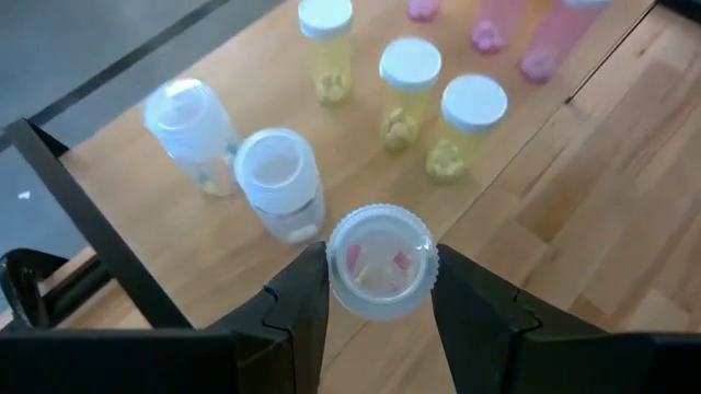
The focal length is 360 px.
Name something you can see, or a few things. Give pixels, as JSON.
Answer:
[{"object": "clear bottle", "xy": [380, 263]}]

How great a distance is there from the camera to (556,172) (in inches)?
14.39

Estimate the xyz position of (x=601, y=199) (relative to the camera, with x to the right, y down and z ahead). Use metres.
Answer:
(0.250, -0.001, 0.353)

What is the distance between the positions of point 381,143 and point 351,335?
0.109 metres

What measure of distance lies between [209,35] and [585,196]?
1606 mm

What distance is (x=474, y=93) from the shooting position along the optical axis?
0.153m

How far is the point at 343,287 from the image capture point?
4.41 inches

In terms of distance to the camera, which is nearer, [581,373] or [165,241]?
[581,373]

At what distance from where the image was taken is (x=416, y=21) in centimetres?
25.0

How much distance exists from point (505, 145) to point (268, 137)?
14.1cm

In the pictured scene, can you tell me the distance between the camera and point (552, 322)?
62 mm

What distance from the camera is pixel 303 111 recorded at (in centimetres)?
22.3

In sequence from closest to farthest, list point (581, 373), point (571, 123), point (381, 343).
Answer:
point (581, 373), point (381, 343), point (571, 123)

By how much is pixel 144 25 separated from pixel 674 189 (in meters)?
1.887

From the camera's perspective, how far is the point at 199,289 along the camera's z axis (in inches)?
7.13

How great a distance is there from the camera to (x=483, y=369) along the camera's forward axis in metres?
0.072

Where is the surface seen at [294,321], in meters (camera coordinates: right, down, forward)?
(-0.010, 0.021, 0.061)

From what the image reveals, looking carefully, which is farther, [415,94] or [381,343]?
[381,343]
